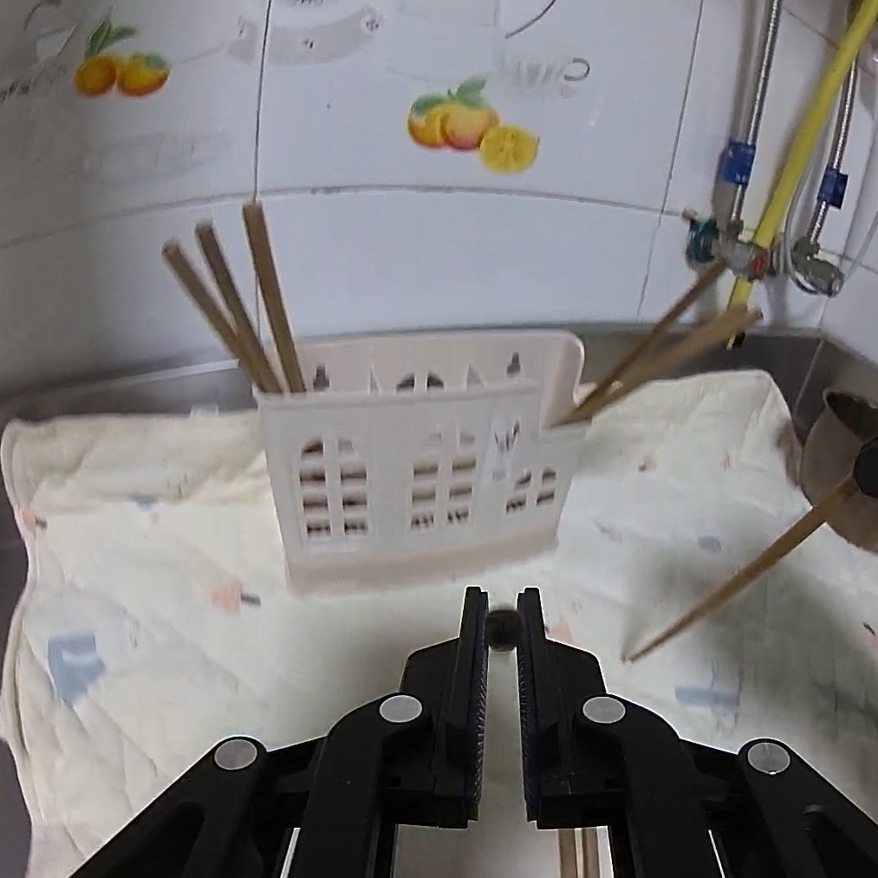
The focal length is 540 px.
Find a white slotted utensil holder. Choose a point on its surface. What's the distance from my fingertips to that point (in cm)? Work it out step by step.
Where the fingertips would meet: pixel (502, 608), depth ≈ 13.1 cm
White slotted utensil holder: pixel (423, 458), depth ≈ 28.4 cm
Forward = object depth - fingertip depth = 28.4 - 13.1 = 15.3 cm
Right of the fingertips ≈ -4.3 cm
Down from the fingertips ≈ -4.0 cm
Distance = √(forward² + right² + down²) = √(15.3² + (-4.3)² + (-4.0)²) = 16.4 cm
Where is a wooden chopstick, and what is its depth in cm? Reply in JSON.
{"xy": [173, 255], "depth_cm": 16.5}
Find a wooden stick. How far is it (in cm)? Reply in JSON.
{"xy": [255, 219], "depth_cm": 17.4}
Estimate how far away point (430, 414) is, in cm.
26.6
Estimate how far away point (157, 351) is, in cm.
31.2
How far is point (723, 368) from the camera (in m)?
0.53
